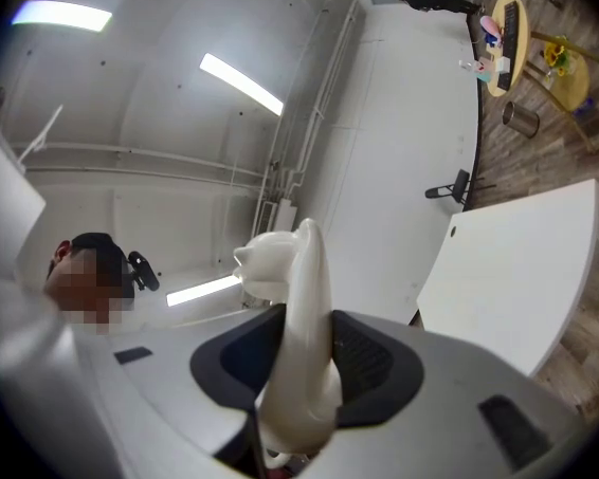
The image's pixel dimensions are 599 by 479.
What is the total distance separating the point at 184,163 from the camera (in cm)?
175.6

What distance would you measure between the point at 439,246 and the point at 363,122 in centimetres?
251.8

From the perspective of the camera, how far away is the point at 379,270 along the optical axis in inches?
101.30

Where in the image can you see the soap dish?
(297, 308)

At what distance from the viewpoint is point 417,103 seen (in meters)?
1.71

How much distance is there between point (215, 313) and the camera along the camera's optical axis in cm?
290.0

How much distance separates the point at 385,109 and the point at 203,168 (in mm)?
3166

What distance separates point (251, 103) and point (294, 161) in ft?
4.33

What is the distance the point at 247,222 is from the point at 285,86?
2.98m

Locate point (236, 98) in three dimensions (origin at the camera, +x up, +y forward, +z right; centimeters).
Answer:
(222.9, 192.2, -105.2)

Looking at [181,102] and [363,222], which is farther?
[363,222]

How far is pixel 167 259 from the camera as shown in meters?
1.99

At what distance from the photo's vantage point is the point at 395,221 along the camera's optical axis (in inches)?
91.65

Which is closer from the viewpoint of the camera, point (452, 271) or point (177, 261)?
point (452, 271)

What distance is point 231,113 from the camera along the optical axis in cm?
199.2

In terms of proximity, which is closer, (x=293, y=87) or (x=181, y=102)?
(x=181, y=102)

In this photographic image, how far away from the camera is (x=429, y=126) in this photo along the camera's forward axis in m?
1.72

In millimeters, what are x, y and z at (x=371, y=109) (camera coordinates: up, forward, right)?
(2339, 2167, 1293)
